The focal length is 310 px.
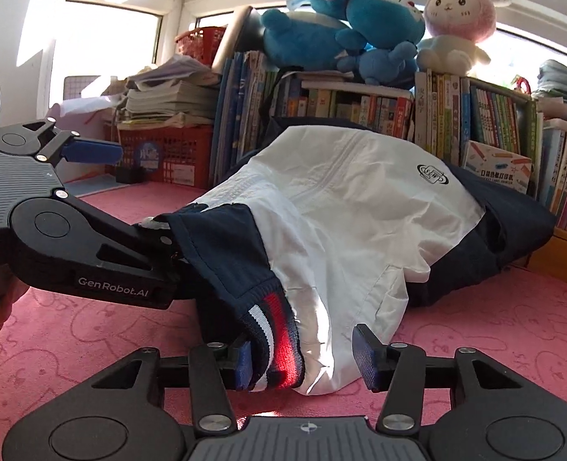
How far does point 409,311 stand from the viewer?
0.28 m

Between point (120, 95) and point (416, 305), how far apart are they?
0.84m

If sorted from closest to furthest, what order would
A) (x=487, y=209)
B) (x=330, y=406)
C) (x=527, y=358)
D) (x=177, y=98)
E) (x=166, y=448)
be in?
(x=166, y=448)
(x=330, y=406)
(x=527, y=358)
(x=487, y=209)
(x=177, y=98)

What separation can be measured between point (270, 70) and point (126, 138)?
0.38 meters

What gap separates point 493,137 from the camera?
0.45 m

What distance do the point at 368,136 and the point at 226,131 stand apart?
0.29 m

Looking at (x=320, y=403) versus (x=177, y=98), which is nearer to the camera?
(x=320, y=403)

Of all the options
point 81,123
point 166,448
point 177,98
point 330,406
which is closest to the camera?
point 166,448

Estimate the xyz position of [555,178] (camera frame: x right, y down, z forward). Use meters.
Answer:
(0.449, -0.101, 0.369)

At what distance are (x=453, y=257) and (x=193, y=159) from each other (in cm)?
51.7

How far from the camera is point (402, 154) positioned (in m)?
0.38

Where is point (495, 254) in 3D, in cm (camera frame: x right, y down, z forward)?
(22.1, 2.0, 27.3)

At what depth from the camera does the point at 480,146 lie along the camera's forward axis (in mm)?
405

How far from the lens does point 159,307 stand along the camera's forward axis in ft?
0.44

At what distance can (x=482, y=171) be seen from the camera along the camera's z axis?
413 millimetres

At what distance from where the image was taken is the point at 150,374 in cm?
7.2

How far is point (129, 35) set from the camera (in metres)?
0.70

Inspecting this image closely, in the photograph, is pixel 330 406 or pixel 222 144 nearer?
pixel 330 406

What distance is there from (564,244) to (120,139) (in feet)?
3.07

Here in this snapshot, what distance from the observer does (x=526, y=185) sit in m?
0.38

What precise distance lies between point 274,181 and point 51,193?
0.889 feet

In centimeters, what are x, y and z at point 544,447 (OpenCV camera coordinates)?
(4.9, 4.0, 3.2)

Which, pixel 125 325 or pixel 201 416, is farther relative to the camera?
pixel 125 325
